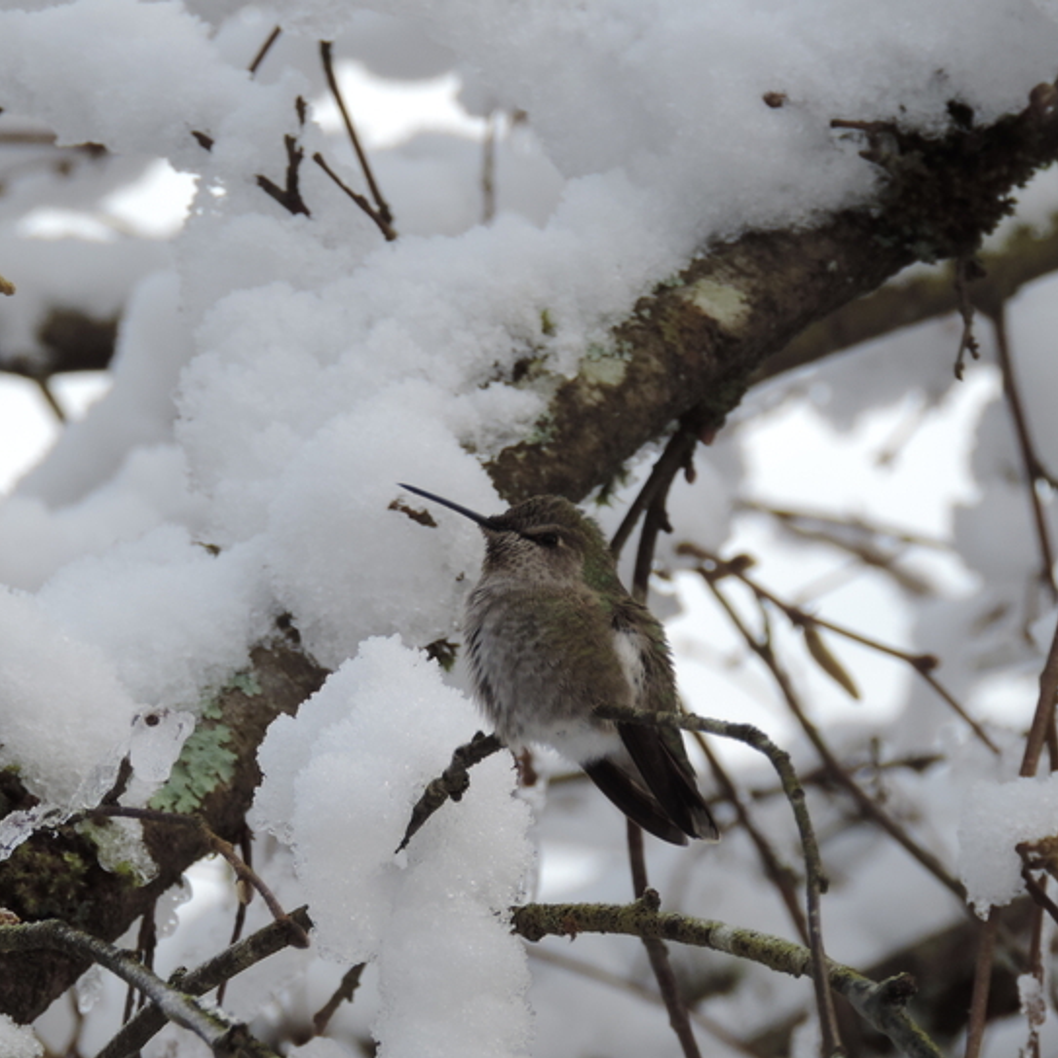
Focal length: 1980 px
depth to the dark brown stem at (638, 852) - 0.482 m
shallower of the spot at pixel (897, 226) and the spot at pixel (76, 735) - the spot at pixel (76, 735)
depth reading for the small bird perched on branch - 0.441 m
the spot at pixel (12, 881) distance from lens - 0.367 m
camera range to the spot at pixel (749, 145) - 0.458 m
